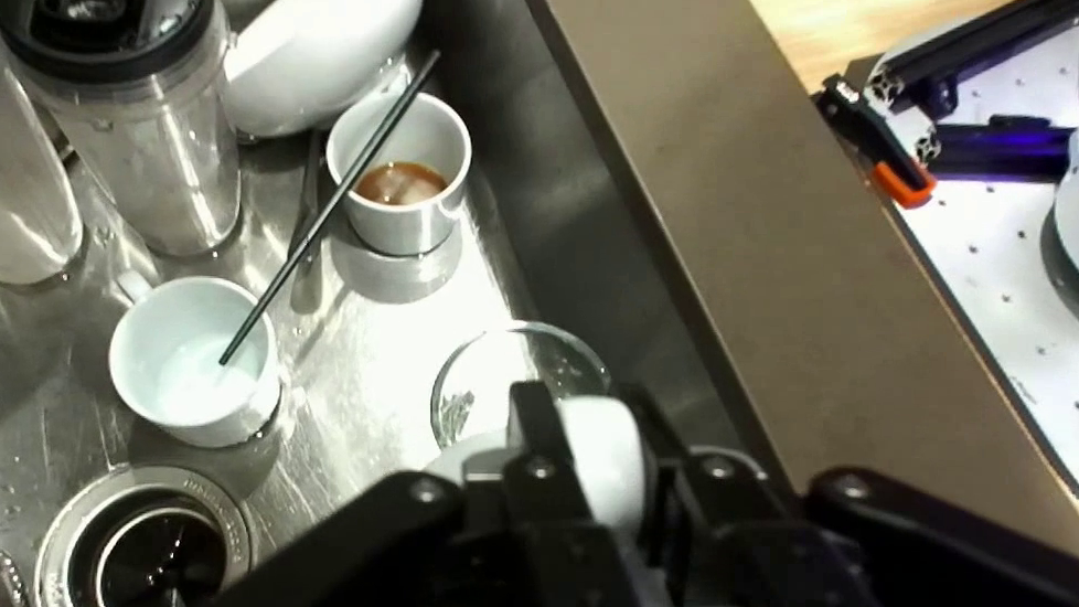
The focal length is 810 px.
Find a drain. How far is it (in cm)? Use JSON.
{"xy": [142, 555], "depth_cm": 47.9}
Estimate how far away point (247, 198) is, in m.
0.556
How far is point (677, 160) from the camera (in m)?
0.349
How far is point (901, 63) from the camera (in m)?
0.599
